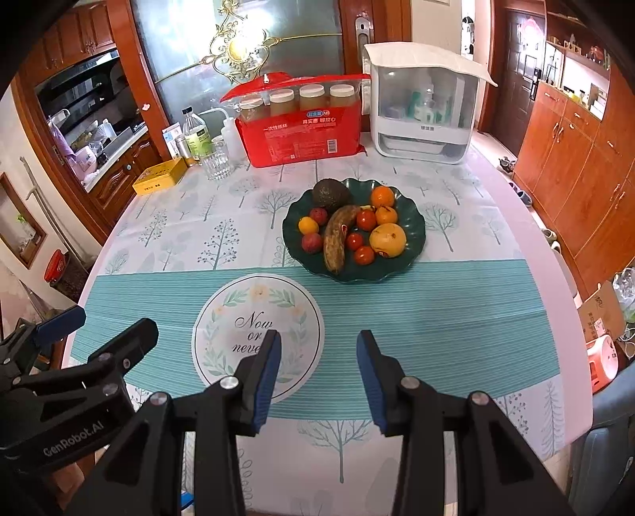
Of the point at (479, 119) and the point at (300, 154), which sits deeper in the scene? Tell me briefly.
Probably the point at (479, 119).

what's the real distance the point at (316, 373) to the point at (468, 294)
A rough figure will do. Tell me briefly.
It comes to 25 centimetres.

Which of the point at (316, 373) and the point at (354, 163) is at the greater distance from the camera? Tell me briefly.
The point at (354, 163) is deeper.

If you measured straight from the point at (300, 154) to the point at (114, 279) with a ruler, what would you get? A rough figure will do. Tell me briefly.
roughly 55 centimetres

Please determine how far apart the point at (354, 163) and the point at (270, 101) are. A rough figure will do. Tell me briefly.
Roughly 25 centimetres.

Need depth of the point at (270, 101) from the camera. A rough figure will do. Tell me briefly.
42 centimetres, roughly.

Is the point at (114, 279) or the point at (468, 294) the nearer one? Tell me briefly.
The point at (468, 294) is closest.

